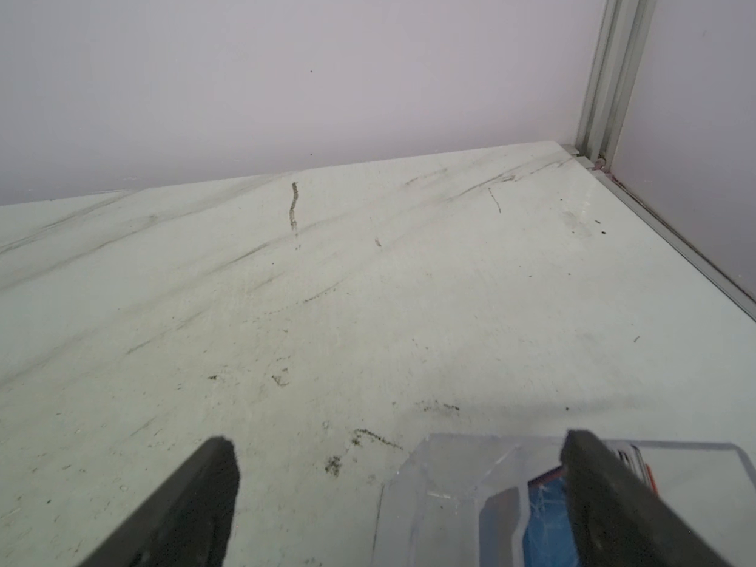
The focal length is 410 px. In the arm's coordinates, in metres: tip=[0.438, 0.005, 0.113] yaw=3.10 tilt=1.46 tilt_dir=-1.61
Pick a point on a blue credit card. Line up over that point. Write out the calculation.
Blue credit card: at (545, 524)
Going straight down, the gripper lands: below the image
Gap right in the image ~ 0.044 m
Gap up in the image ~ 0.006 m
Image right, in the arm's axes = (cos(yaw), sin(yaw)) = (cos(3.10), sin(3.10)) = (-0.999, 0.042)
Image up, in the arm's axes = (-sin(yaw), cos(yaw)) = (-0.042, -0.999)
Move = gap right * image right + gap up * image up = 0.044 * (-0.999, 0.042) + 0.006 * (-0.042, -0.999) = (-0.044, -0.004) m
New position = tip + move = (0.438, 0.005) + (-0.044, -0.004) = (0.394, 0.001) m
Distance to move = sqrt((-0.044)**2 + (-0.004)**2) = 0.044 m
Lined up before moving (within 0.02 m)? 0.044 >= 0.02, so no
